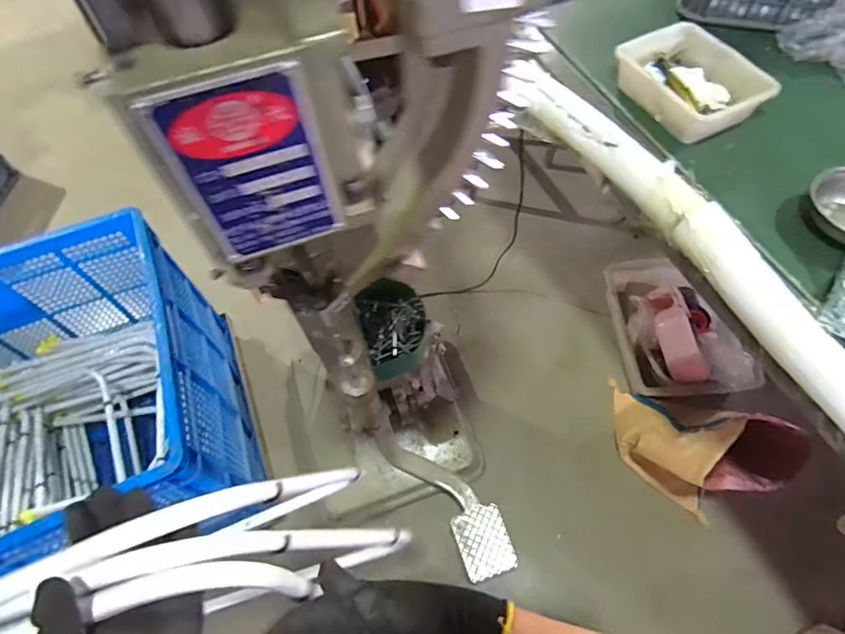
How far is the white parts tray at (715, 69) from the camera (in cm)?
90.6
